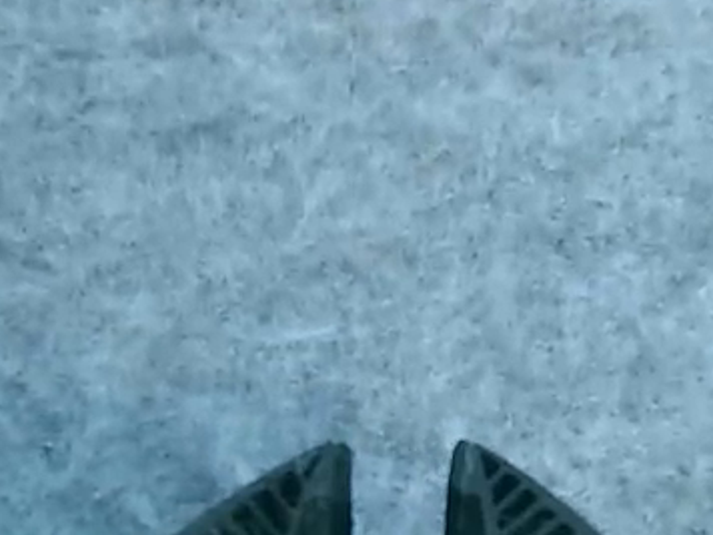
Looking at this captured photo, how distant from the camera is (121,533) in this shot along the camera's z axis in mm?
152

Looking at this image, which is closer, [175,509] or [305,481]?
[305,481]

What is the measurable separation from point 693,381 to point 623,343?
0.014 m

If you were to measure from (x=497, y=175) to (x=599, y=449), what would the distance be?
5.5 cm

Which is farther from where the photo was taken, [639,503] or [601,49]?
[601,49]

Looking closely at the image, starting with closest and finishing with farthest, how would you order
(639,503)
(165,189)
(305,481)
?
(305,481) < (639,503) < (165,189)

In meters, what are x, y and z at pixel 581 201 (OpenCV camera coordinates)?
(0.043, -0.013, 0.171)

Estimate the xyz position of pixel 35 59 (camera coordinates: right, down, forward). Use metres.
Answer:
(-0.063, -0.041, 0.183)

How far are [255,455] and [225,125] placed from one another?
0.064 metres

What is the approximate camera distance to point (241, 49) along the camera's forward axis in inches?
7.20

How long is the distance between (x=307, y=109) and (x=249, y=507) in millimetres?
90

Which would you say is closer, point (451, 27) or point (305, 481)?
point (305, 481)

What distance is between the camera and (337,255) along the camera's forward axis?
0.168 meters

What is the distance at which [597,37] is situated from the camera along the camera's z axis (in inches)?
7.25

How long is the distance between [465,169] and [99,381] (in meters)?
0.078

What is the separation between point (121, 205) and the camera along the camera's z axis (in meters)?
0.172

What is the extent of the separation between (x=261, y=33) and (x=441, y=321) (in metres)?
0.069

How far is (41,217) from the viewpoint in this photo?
17.1 cm

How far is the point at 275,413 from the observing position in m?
0.158

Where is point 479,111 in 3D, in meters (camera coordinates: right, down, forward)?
(0.024, -0.031, 0.178)

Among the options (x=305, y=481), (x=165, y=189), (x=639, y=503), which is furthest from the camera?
(x=165, y=189)

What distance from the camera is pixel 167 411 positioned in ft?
0.520

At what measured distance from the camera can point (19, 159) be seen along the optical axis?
6.91 inches
